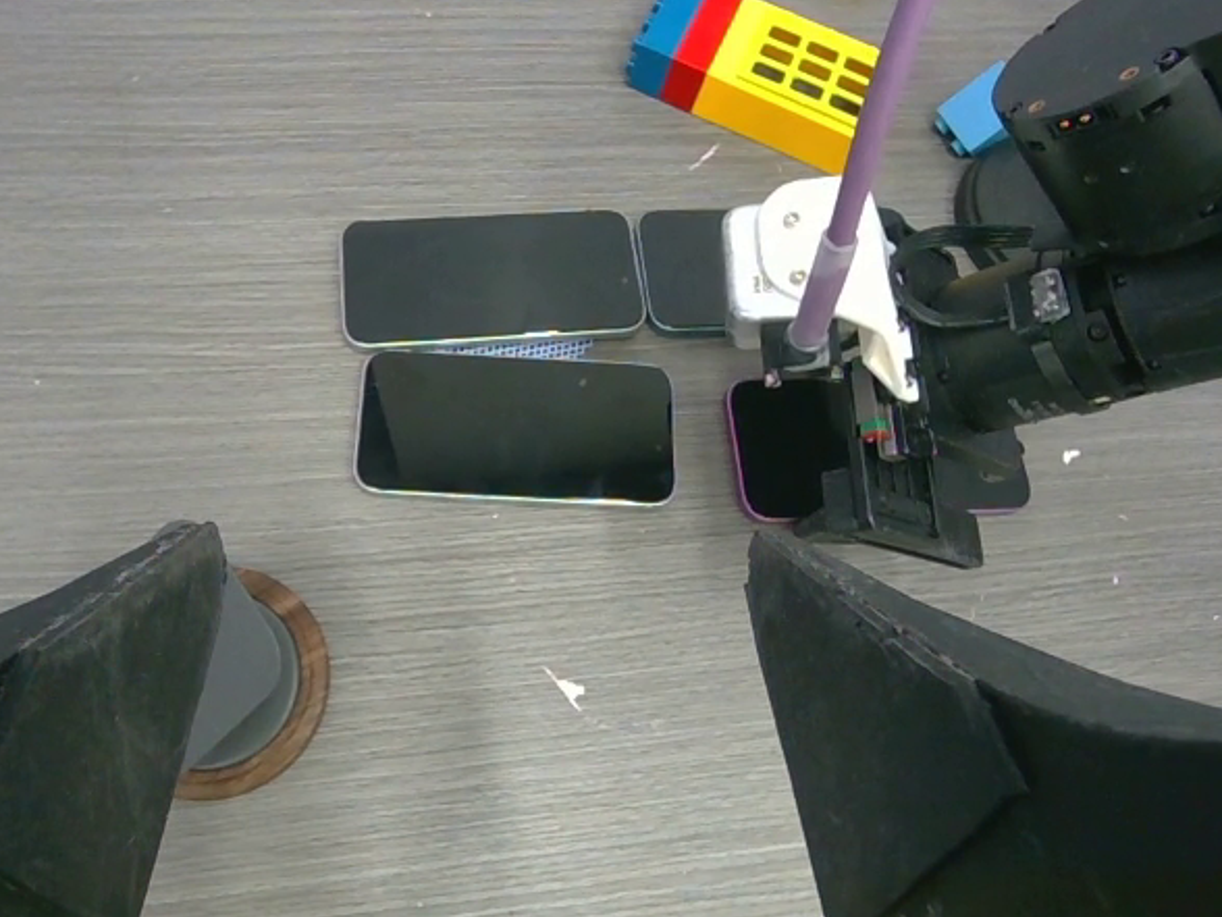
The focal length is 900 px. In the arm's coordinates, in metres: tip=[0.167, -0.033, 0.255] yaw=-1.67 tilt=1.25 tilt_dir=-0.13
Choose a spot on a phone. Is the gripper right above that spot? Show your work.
Phone: at (501, 429)
Spot straight below the gripper: (434, 699)
Offset right in the image: about 0.027 m
Offset up in the image: about 0.119 m
Image right, in the arm's axes = (cos(yaw), sin(yaw)) = (cos(-1.67), sin(-1.67)) = (-0.099, -0.995)
Image up, in the arm's axes = (-sin(yaw), cos(yaw)) = (0.995, -0.099)
Move = offset right * image right + offset up * image up = 0.027 * (-0.099, -0.995) + 0.119 * (0.995, -0.099) = (0.116, -0.039) m
Goal = tip + move = (0.167, -0.033) + (0.116, -0.039) = (0.283, -0.072) m
Distance to move = sqrt(0.116^2 + (-0.039)^2) = 0.122 m
Lined up (within 0.02 m)? 0.122 >= 0.02, so no
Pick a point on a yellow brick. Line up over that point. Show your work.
Yellow brick: at (788, 71)
Spot straight below the gripper: (434, 699)
Offset right in the image: about 0.178 m
Offset up in the image: about 0.316 m
Image right, in the arm's axes = (cos(yaw), sin(yaw)) = (cos(-1.67), sin(-1.67)) = (-0.099, -0.995)
Image up, in the arm's axes = (-sin(yaw), cos(yaw)) = (0.995, -0.099)
Move = offset right * image right + offset up * image up = 0.178 * (-0.099, -0.995) + 0.316 * (0.995, -0.099) = (0.297, -0.208) m
Goal = tip + move = (0.167, -0.033) + (0.297, -0.208) = (0.464, -0.241) m
Distance to move = sqrt(0.297^2 + (-0.208)^2) = 0.363 m
Lined up before moving (within 0.02 m)? 0.363 >= 0.02, so no
